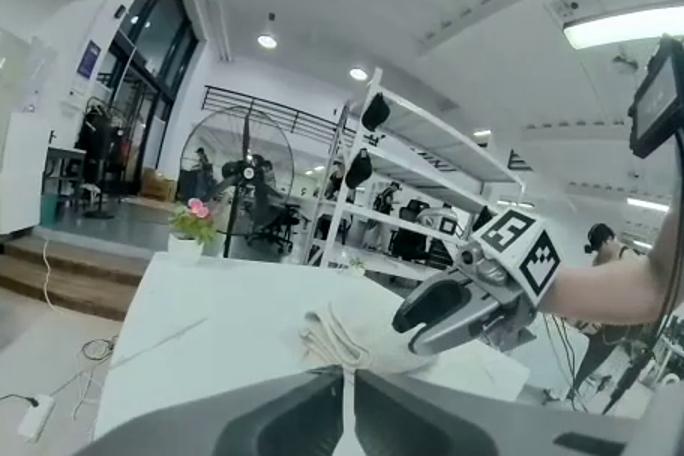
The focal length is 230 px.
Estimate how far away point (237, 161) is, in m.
1.211
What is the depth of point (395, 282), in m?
2.903
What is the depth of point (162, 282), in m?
0.372
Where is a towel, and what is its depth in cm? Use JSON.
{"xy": [336, 335], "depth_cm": 38.2}
